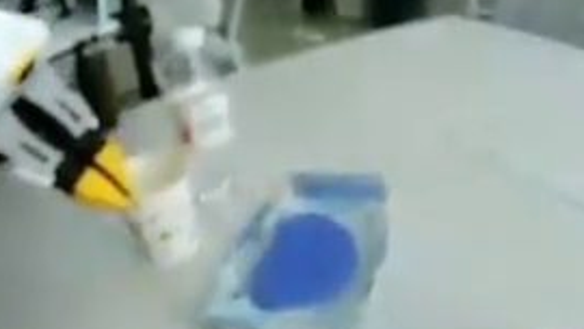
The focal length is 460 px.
When handing tools across in bottom-to-top image order, which of the blue packet seen at column 295, row 278 or the paper cup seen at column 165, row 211 passes over last?
the paper cup
Camera's view: is rightward or leftward the way to push the paper cup so it ends up touching the blue packet seen at column 295, row 278?
rightward
When the paper cup is pulled away from the blue packet seen at column 295, row 278, which side of the paper cup goes first, right or left?
left
